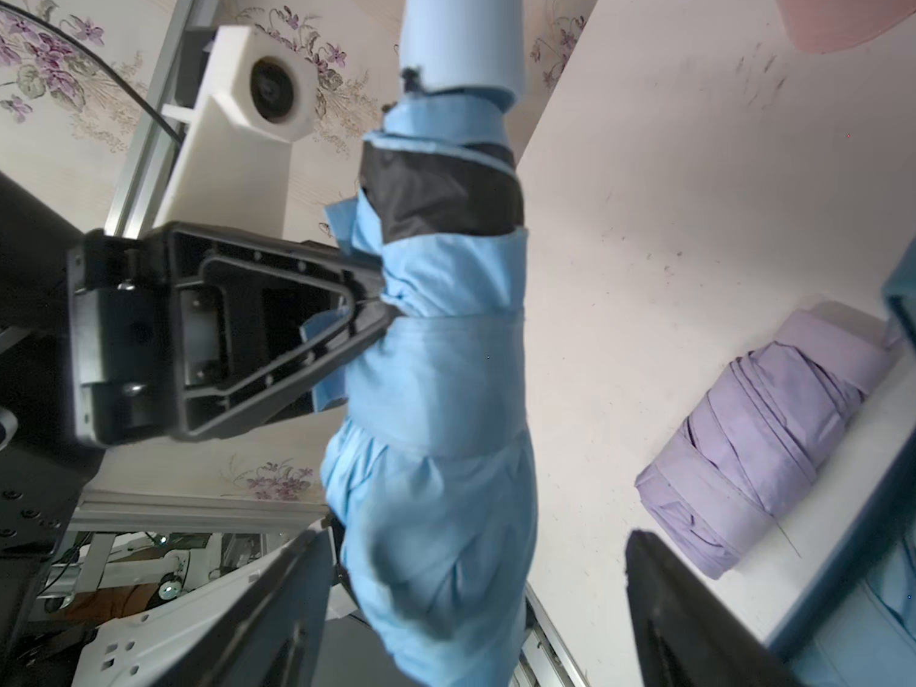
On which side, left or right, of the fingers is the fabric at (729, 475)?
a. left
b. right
b.
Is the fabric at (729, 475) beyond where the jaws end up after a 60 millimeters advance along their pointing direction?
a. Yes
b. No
a.
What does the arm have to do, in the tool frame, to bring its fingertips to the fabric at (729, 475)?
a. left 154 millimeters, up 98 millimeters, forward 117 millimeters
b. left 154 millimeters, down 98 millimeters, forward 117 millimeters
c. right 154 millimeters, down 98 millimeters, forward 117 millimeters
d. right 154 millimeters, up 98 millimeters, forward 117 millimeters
c.
